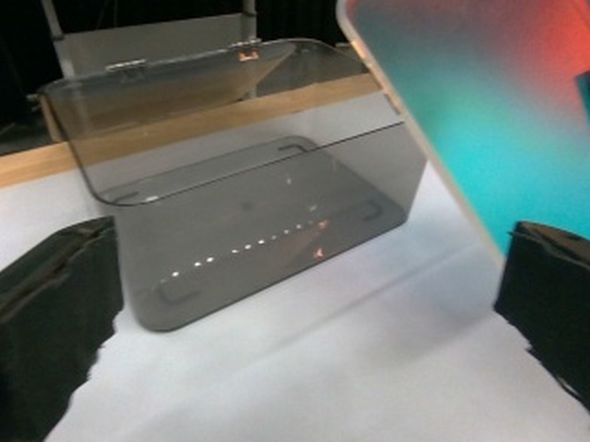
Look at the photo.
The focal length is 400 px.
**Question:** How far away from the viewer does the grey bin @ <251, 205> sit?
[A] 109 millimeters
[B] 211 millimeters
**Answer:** B

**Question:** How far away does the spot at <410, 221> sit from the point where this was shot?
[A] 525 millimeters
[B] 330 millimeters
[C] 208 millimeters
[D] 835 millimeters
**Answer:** B

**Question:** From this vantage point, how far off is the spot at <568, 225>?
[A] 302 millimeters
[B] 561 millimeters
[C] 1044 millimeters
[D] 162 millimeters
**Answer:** D

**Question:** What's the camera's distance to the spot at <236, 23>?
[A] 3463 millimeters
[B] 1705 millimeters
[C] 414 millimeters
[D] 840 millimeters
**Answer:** B

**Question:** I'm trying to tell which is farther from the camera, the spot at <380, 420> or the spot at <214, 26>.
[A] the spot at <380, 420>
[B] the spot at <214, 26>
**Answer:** B

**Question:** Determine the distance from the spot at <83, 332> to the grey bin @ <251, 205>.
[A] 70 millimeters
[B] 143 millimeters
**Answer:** B

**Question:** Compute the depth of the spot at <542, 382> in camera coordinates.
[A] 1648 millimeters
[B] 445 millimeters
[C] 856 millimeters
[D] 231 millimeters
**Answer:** D

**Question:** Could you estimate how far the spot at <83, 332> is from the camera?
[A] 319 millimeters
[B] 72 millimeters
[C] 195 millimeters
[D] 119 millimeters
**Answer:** B

